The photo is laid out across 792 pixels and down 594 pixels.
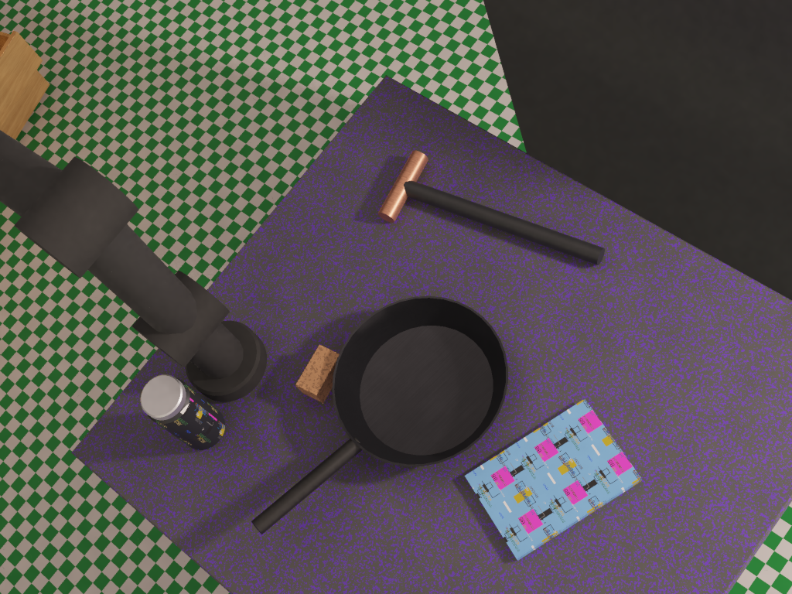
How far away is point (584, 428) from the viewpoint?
4.885 feet

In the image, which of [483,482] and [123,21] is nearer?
[483,482]

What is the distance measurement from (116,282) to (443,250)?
0.527 metres

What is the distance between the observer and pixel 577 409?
1.501 meters

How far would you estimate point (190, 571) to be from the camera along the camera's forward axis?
224.3 centimetres

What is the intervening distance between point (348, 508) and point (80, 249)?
0.551m

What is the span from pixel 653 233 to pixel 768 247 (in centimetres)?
50.9

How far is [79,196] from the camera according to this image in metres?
1.170

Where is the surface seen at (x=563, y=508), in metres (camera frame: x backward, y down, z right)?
(-1.454, 0.266, 0.210)

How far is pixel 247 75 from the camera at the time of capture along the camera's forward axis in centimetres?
270.0

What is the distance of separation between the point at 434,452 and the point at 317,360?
0.208 m

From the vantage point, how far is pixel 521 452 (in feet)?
4.908

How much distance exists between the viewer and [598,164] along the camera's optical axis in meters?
2.188

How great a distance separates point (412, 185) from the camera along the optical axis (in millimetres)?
1681

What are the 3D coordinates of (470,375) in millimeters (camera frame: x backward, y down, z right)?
(-1564, 106, 101)

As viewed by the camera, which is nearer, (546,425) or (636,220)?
(546,425)

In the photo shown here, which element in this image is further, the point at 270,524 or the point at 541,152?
the point at 541,152
